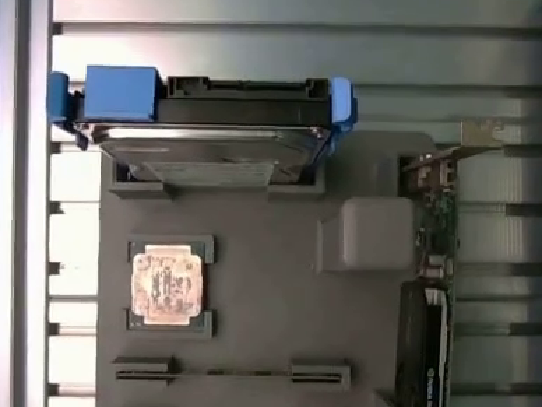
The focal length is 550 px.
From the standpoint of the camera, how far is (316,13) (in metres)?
0.379

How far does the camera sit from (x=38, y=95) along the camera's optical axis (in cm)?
36.8

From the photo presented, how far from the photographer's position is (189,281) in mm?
336

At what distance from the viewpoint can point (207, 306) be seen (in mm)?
347

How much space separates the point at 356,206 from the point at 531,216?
20.4 cm

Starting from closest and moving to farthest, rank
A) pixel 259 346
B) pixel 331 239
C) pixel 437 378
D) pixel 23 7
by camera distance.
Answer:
pixel 437 378 → pixel 331 239 → pixel 259 346 → pixel 23 7

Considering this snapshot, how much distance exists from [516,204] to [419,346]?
14.2 cm

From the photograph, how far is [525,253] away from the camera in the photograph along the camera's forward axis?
0.366 metres

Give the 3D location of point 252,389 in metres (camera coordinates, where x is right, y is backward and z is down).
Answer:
(-0.012, -0.343, 0.119)

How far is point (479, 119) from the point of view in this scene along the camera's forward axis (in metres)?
0.375

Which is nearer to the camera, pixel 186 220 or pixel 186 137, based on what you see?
pixel 186 137

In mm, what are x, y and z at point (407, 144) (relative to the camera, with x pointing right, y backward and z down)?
(89, -365, -38)

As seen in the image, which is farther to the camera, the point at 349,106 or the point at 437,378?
the point at 437,378

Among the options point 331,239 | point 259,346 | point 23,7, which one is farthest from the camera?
point 23,7

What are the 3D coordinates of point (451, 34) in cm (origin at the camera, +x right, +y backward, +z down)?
(12.1, -38.1, -11.3)

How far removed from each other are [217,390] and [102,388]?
74 mm

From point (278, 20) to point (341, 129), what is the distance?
7.33 inches

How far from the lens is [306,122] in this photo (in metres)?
0.213

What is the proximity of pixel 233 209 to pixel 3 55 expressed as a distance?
18.6 cm

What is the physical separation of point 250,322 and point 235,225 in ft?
0.205

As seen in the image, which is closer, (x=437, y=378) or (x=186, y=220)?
(x=437, y=378)

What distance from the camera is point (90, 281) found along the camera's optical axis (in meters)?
0.356

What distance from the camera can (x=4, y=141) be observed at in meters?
0.362
